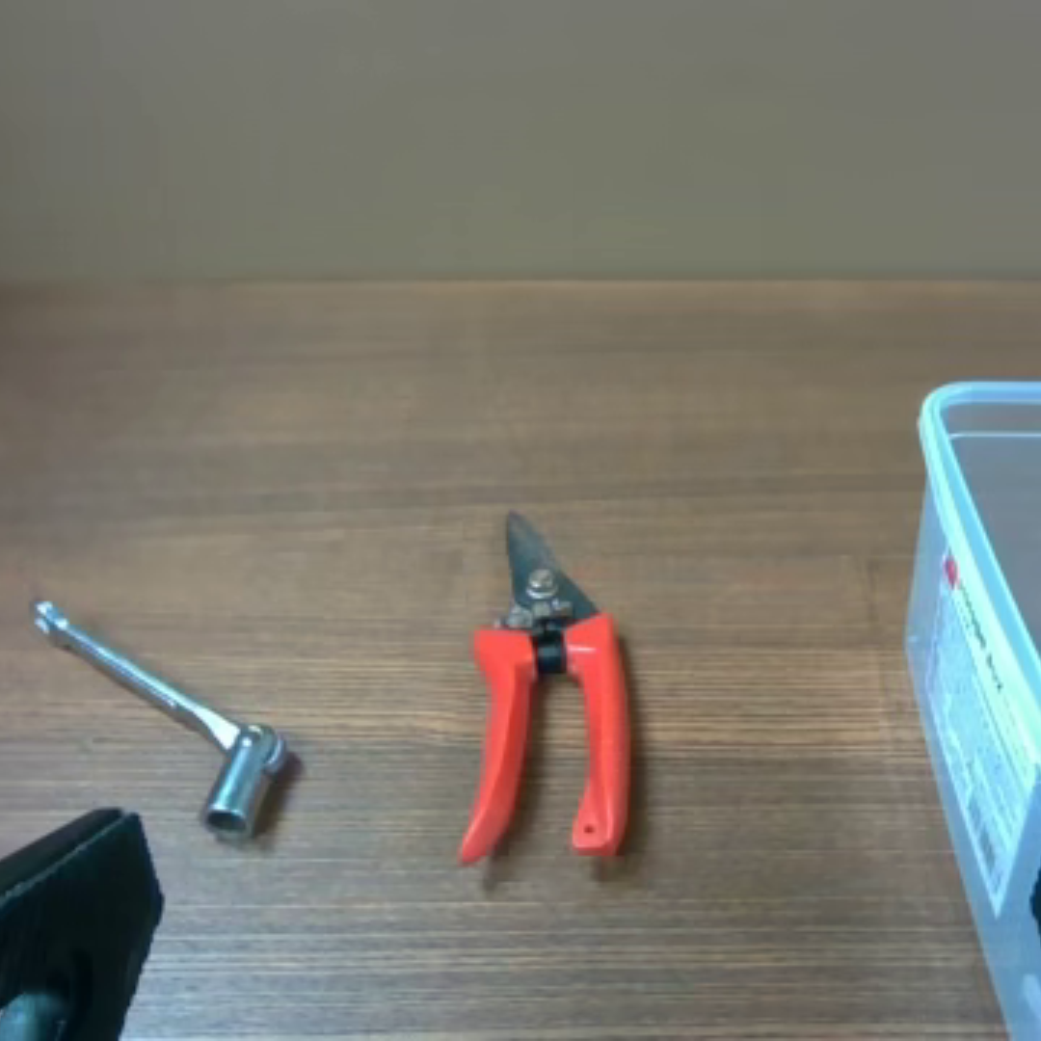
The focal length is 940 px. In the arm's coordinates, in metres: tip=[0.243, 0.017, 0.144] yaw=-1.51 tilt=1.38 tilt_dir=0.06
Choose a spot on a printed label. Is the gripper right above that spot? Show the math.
Printed label: pixel (978, 692)
Where the gripper would land: below the image
Gap right in the image ≈ 0.088 m
Gap up in the image ≈ 0.097 m
Image right, in the arm's axes = (cos(yaw), sin(yaw)) = (cos(-1.51), sin(-1.51)) = (0.061, -0.998)
Image up, in the arm's axes = (-sin(yaw), cos(yaw)) = (0.998, 0.061)
Move = gap right × image right + gap up × image up = 0.088 × (0.061, -0.998) + 0.097 × (0.998, 0.061) = (0.102, -0.082) m
Target = tip + move = (0.243, 0.017) + (0.102, -0.082) = (0.345, -0.065) m
Distance to move = √(0.102² + (-0.082)²) = 0.131 m
Lined up (within 0.02 m)? 0.131 ≥ 0.02, so no
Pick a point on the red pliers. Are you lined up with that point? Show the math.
Red pliers: pixel (553, 634)
Where the gripper would land: below the image
Gap right in the image ≈ -0.020 m
Gap up in the image ≈ 0.191 m
Image right, in the arm's axes = (cos(yaw), sin(yaw)) = (cos(-1.51), sin(-1.51)) = (0.061, -0.998)
Image up, in the arm's axes = (-sin(yaw), cos(yaw)) = (0.998, 0.061)
Move = gap right × image right + gap up × image up = -0.020 × (0.061, -0.998) + 0.191 × (0.998, 0.061) = (0.189, 0.032) m
Target = tip + move = (0.243, 0.017) + (0.189, 0.032) = (0.432, 0.049) m
Distance to move = √(0.189² + 0.032²) = 0.192 m
Lined up (within 0.02 m)? 0.192 ≥ 0.02, so no
